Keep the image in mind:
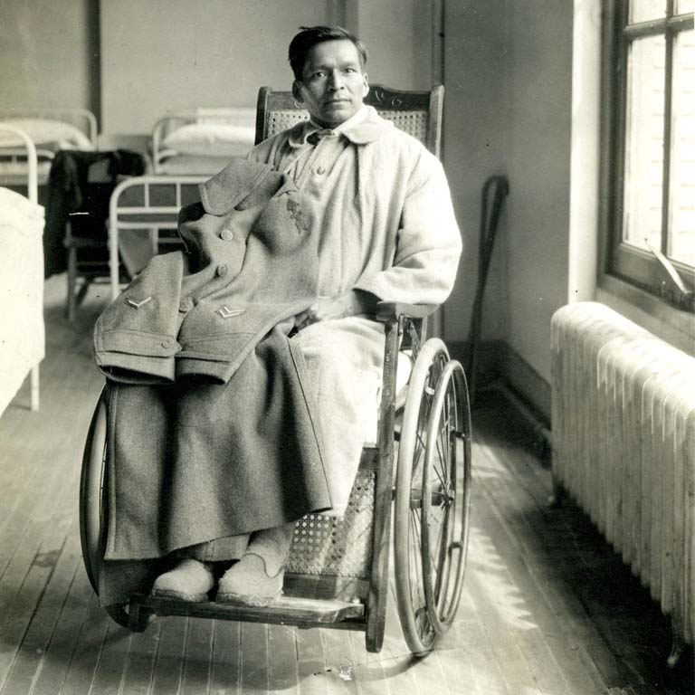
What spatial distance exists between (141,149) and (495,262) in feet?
9.60

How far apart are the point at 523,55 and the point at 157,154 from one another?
273 cm

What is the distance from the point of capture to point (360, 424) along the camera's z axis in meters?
2.04

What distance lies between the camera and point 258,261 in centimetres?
225

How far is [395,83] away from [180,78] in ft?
5.68

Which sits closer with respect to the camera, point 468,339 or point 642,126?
point 642,126

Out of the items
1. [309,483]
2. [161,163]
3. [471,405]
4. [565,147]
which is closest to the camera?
[309,483]

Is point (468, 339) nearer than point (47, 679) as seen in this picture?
No

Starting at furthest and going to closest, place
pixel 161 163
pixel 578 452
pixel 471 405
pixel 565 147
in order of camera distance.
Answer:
pixel 161 163, pixel 471 405, pixel 565 147, pixel 578 452

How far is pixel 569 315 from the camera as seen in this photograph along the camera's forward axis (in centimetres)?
289

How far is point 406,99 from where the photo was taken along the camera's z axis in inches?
109

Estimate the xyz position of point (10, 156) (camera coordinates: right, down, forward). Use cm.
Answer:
(-218, -124, 662)

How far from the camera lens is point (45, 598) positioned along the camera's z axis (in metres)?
2.49

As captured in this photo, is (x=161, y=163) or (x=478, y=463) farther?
(x=161, y=163)

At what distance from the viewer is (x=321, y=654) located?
2.22 metres

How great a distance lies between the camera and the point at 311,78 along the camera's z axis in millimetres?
2492

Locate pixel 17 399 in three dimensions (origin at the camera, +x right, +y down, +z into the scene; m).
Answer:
(-1.37, 0.22, 4.26)

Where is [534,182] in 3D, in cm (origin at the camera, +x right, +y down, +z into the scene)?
(71, -63, 388)

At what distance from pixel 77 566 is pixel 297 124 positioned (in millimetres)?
1294

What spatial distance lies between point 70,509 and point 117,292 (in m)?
1.96

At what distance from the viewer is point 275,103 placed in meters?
2.83

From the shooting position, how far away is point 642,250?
3.02 meters

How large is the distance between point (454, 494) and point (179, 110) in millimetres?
4619
